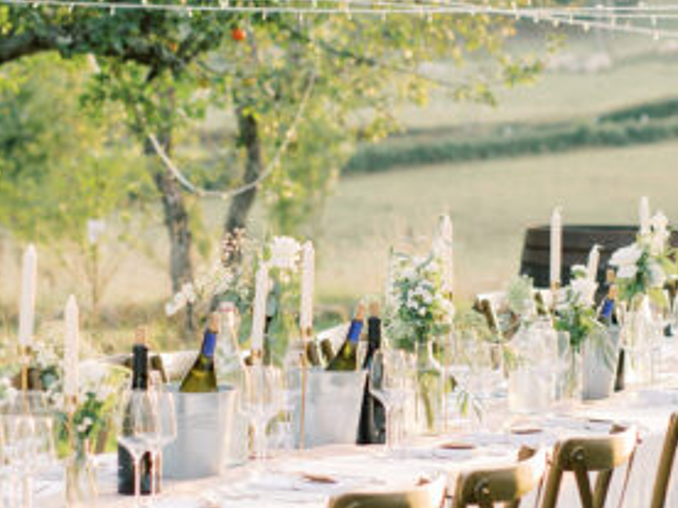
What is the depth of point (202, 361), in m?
5.445
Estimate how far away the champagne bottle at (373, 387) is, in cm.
598.4
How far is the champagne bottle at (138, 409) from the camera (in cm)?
503.1
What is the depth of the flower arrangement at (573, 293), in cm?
681.2
